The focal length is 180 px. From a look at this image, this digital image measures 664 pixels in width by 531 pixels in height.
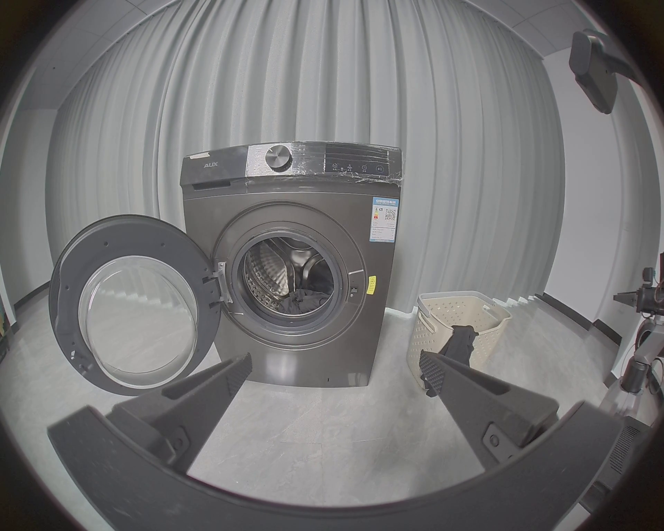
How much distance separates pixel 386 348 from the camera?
2.903ft

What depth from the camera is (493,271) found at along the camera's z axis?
1.124 m

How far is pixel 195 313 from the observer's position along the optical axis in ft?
1.336

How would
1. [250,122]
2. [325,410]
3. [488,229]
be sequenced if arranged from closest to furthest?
[325,410], [250,122], [488,229]

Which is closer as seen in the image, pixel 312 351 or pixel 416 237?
pixel 312 351

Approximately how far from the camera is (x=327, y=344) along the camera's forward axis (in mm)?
561

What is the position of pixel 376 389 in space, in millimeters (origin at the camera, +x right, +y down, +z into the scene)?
(186, 526, 649)

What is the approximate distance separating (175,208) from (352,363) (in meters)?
1.303

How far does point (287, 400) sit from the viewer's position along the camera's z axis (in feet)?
1.922

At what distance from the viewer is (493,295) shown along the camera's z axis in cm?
118.6

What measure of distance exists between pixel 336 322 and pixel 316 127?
921 mm

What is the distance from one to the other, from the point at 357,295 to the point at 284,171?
37.9cm

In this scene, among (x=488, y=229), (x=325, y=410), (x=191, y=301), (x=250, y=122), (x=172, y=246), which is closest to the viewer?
(x=172, y=246)

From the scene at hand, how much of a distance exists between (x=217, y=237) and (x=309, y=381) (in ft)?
1.995

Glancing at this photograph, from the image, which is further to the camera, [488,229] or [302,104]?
[488,229]

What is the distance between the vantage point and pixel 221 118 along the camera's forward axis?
0.735m

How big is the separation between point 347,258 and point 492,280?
1.437 meters

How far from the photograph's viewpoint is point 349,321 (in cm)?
53.7

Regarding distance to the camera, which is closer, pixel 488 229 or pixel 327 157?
pixel 327 157

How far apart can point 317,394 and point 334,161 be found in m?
0.805

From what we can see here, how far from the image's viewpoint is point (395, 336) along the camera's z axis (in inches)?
38.44

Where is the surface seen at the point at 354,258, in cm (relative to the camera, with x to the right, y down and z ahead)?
(6.1, -1.7, 47.4)

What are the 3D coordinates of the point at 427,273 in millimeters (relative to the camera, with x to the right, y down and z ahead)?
(643, 65, 1121)
